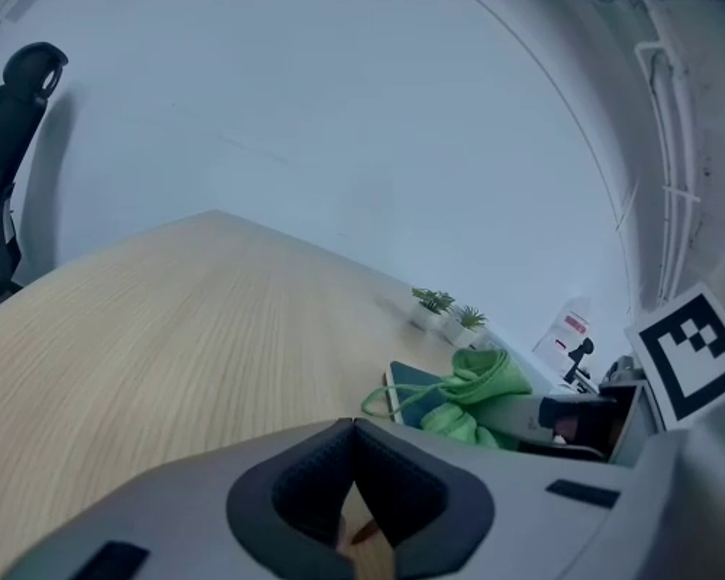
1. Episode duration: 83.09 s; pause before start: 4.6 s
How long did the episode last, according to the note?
The episode lasted 83.09 s.
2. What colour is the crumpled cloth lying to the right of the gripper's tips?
green
3. Find the distance between pixel [371, 219] and the camera. Measure in cm. Round it.
82
4. How far off is the cloth near [477, 392] from whoever took this picture (cm)? Round it.
15
5. Given pixel [235, 322] and pixel [500, 340], return the one closer to the camera.
pixel [235, 322]
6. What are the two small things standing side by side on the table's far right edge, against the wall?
potted plants
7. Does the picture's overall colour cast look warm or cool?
cool
